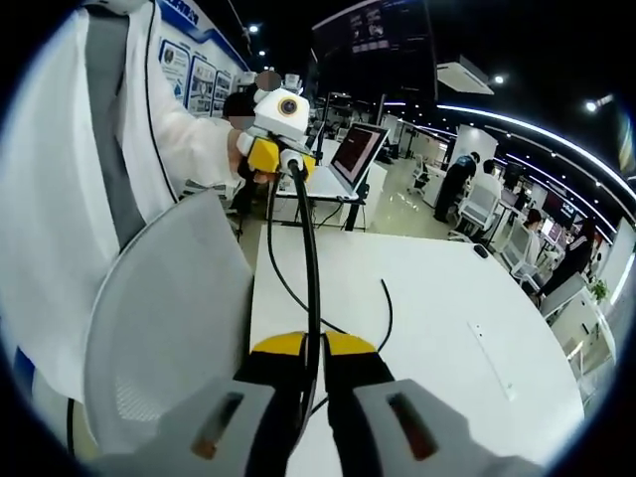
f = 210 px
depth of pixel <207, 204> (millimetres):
341
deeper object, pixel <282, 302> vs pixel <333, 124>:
pixel <333, 124>
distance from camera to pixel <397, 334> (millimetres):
411
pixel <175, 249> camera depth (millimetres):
251
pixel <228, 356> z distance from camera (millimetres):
308
